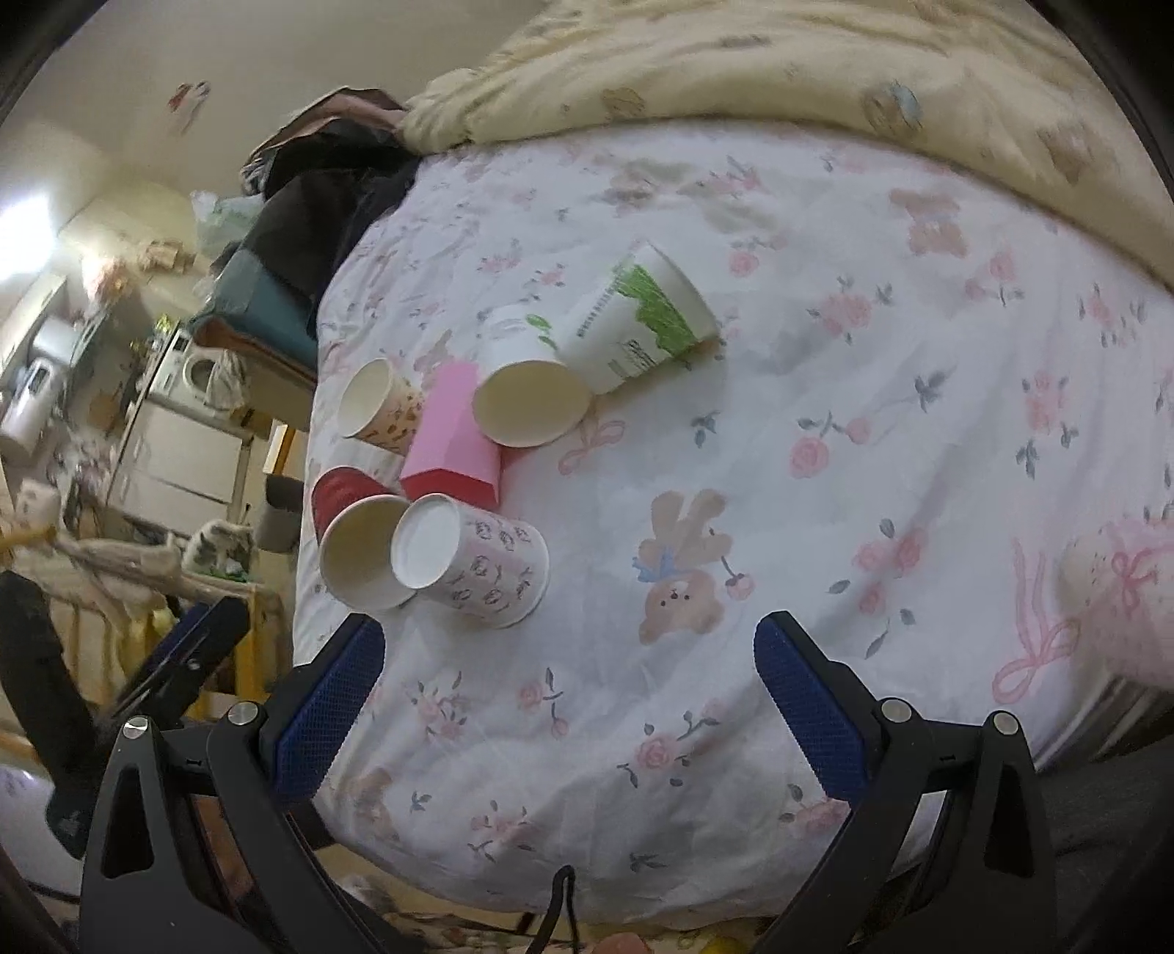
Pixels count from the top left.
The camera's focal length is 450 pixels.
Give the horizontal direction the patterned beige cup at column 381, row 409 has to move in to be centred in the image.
right
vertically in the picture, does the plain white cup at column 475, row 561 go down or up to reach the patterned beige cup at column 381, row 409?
up
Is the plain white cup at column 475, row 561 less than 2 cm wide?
no
